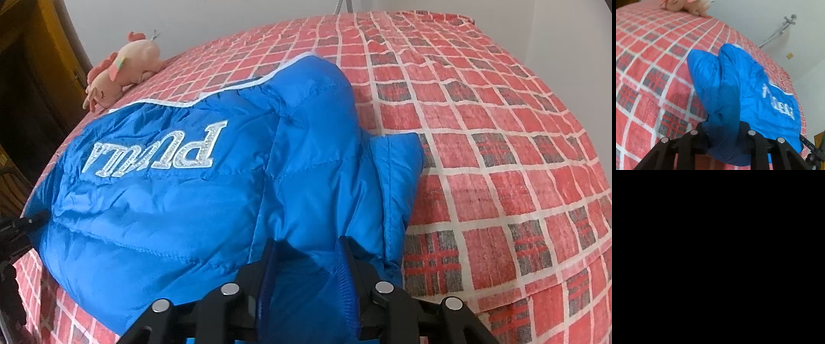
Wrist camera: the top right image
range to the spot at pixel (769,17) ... 78.9cm
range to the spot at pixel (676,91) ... 15.4cm
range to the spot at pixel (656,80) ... 14.2cm
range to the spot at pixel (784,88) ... 53.2cm
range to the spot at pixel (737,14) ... 84.5cm
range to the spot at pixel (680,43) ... 23.1cm
